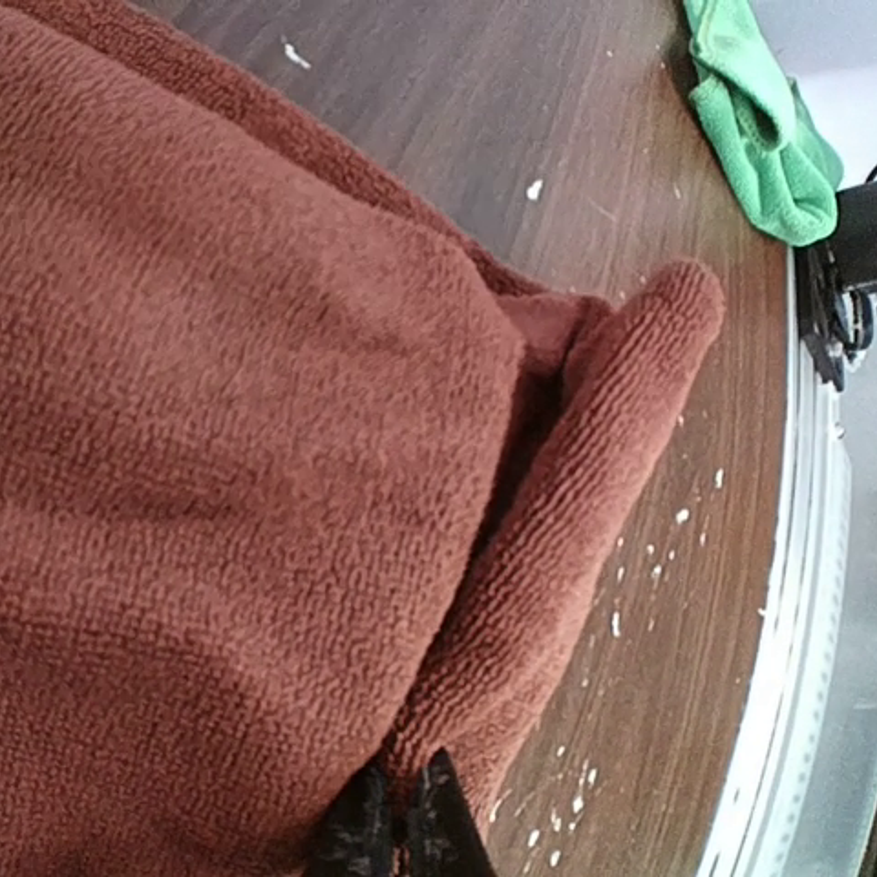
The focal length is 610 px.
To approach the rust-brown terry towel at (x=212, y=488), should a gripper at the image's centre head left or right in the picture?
Left.

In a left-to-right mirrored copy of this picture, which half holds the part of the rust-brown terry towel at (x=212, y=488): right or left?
Right.

